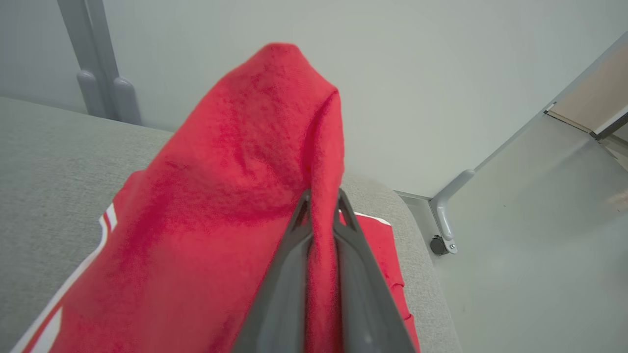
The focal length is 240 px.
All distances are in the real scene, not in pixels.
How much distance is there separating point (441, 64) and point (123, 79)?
68.8cm

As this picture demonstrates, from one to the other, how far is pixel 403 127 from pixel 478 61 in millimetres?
209

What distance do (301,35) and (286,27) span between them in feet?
0.100

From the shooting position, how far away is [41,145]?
0.734ft

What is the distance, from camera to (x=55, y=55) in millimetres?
465

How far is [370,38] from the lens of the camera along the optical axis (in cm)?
46.5

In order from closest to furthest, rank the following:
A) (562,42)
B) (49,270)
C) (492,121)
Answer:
(49,270) < (562,42) < (492,121)

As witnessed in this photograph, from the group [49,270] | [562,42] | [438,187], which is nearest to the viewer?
[49,270]

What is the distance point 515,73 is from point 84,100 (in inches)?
38.72

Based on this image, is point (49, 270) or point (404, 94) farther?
point (404, 94)

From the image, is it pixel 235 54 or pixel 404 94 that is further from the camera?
pixel 404 94

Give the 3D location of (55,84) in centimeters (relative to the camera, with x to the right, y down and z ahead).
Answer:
(-57.7, -20.2, 51.1)

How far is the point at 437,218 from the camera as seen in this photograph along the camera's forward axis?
803mm

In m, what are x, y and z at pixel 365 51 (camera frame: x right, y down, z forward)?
(0.107, -0.249, 0.483)

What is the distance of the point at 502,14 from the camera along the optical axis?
0.437 metres

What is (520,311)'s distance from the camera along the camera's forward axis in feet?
2.490

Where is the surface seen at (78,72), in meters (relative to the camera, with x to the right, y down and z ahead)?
(-0.503, -0.220, 0.495)

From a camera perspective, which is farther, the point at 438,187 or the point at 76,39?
the point at 438,187

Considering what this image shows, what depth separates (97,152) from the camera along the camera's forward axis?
9.46 inches

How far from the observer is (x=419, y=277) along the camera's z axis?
0.287 m

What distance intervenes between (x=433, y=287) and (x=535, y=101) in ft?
1.940

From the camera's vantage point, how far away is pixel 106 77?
20.04 inches

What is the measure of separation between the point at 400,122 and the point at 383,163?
14.9 centimetres
